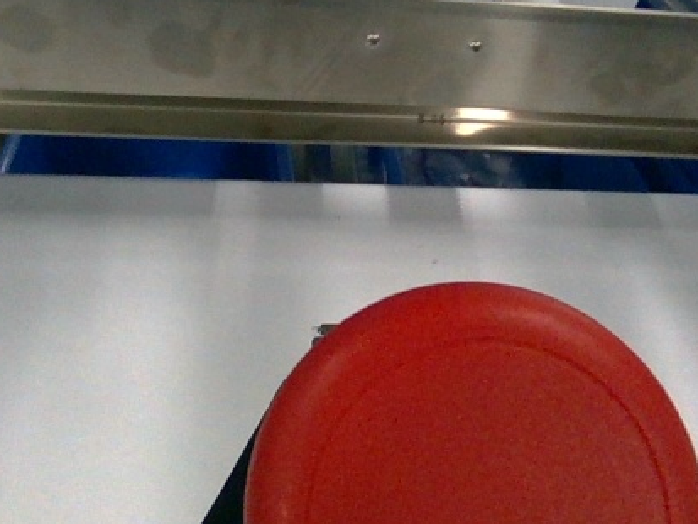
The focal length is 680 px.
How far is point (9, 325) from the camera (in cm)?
41.5
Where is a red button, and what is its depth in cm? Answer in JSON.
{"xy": [479, 472], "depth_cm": 6.2}
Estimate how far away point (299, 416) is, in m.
0.063
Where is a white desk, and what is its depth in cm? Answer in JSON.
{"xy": [9, 393], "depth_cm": 39.0}
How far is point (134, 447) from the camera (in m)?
0.378
